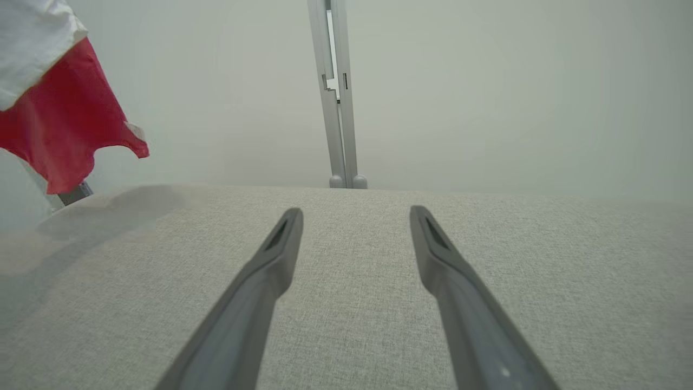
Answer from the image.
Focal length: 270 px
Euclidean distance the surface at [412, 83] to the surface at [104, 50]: 83.2 centimeters.
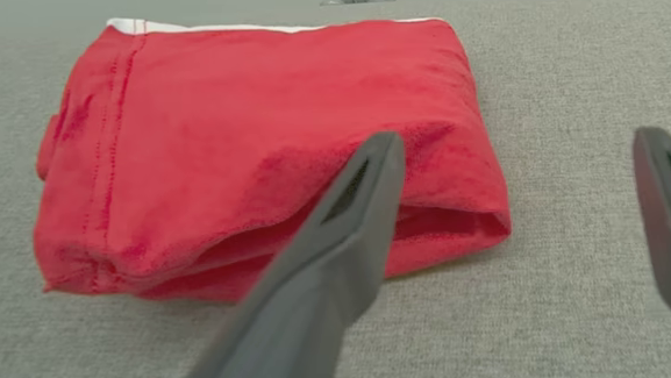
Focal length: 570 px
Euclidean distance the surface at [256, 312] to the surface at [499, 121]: 21.7 centimeters.
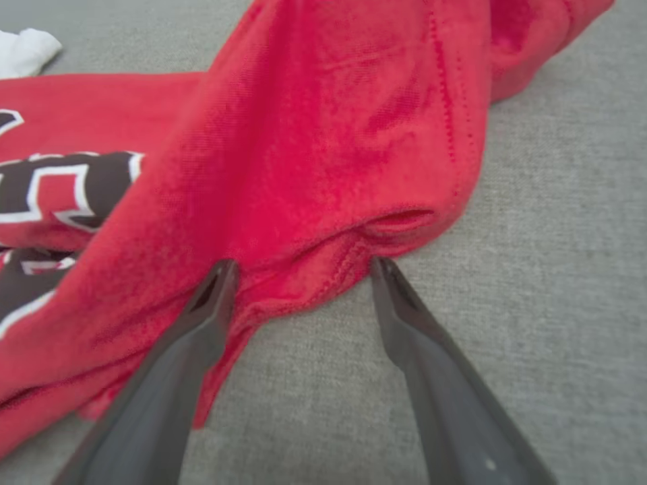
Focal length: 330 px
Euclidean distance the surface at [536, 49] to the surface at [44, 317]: 15.9 centimeters.
